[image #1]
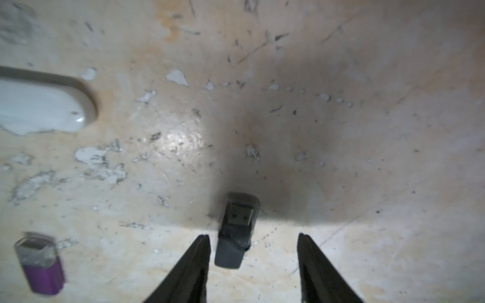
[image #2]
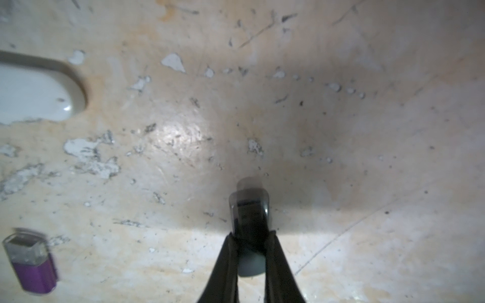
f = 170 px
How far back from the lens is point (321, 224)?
100 millimetres

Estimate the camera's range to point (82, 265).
114 millimetres

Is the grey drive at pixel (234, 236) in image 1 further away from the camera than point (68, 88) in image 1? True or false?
true

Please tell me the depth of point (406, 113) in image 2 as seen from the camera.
73 millimetres

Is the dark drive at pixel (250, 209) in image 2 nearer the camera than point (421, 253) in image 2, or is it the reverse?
the dark drive at pixel (250, 209) in image 2

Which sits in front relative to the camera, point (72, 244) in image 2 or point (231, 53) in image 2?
point (231, 53) in image 2

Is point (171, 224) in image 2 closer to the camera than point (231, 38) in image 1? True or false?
false

